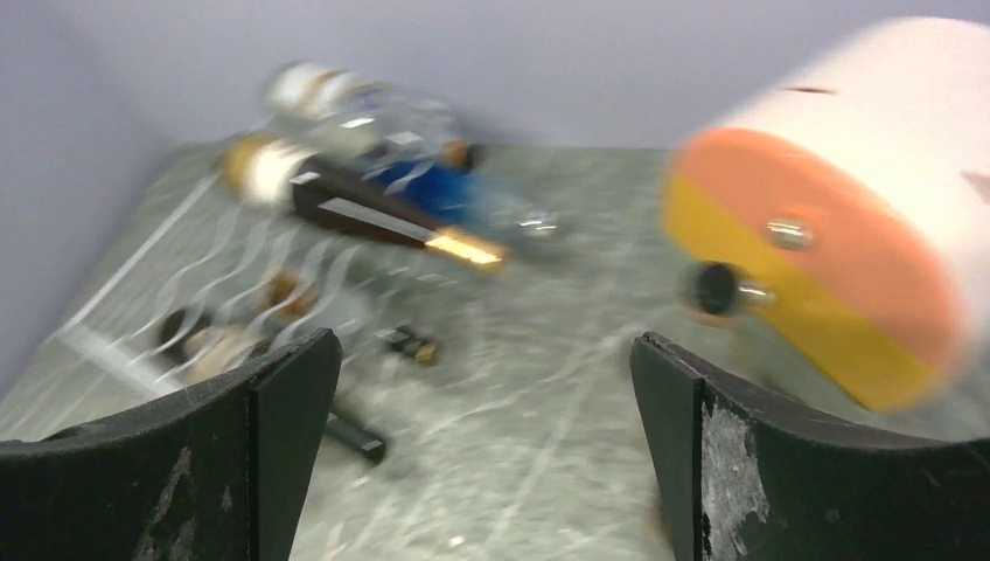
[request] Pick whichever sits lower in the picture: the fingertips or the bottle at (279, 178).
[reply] the fingertips
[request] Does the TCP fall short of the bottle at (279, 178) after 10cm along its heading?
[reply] yes
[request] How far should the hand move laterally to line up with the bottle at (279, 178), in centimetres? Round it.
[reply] left: 21cm
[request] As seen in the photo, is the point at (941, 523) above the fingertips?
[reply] no
